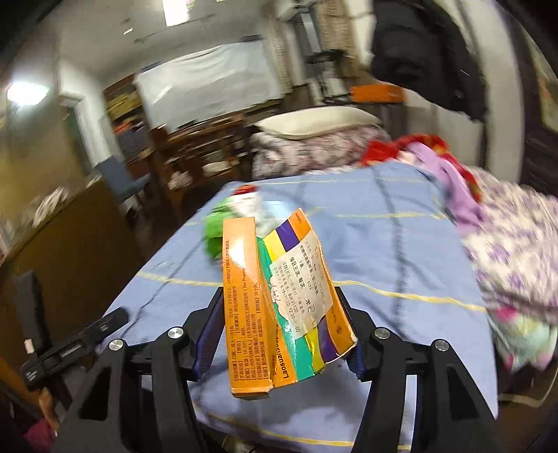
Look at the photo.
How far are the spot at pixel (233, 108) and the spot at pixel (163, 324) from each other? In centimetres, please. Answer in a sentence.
The Euclidean distance from the spot at pixel (233, 108) to the spot at pixel (163, 324) measures 322.3 centimetres.
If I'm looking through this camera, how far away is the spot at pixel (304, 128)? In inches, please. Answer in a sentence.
Along the camera's viewing axis, the spot at pixel (304, 128) is 40.2 inches out.
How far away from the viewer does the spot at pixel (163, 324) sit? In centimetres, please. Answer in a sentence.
The z-distance from the camera to the spot at pixel (163, 324) is 21.6 centimetres.
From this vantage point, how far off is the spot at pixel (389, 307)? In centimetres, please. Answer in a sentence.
Along the camera's viewing axis, the spot at pixel (389, 307) is 17.3 centimetres out.
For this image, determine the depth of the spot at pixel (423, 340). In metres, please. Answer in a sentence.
The camera is separated from the spot at pixel (423, 340) by 0.135 metres.
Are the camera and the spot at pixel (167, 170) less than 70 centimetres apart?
no
